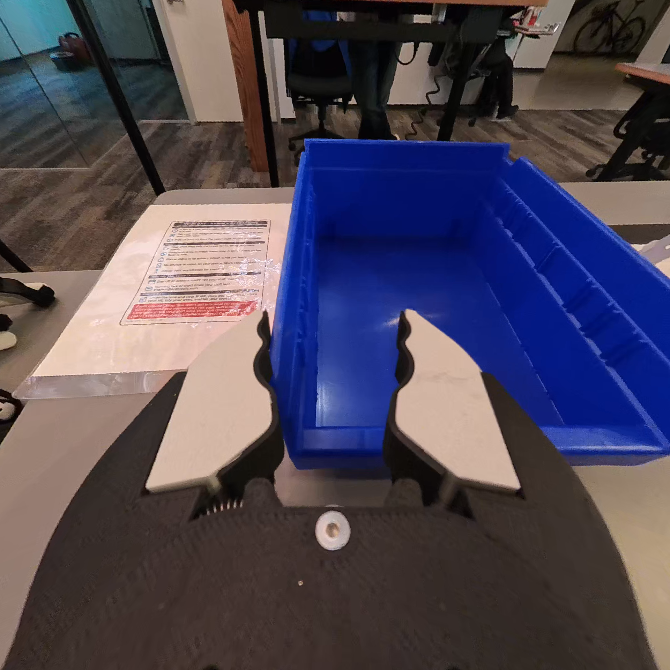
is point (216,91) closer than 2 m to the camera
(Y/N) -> N
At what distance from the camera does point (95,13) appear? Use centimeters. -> Estimated at 377.2 cm.
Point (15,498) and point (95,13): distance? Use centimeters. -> 644.4 cm
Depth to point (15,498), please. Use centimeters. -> Depth: 16.9 cm.
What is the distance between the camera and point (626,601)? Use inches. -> Maybe 1.8 in.
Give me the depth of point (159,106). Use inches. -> It's 137.4 in away.
